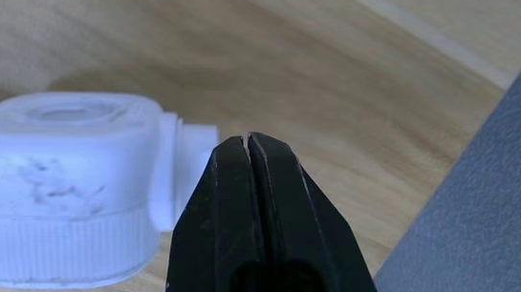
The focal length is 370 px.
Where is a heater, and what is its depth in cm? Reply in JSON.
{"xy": [58, 184], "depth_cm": 8.3}
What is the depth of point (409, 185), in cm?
15.5
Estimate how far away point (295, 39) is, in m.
0.134
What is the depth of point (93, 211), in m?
0.086
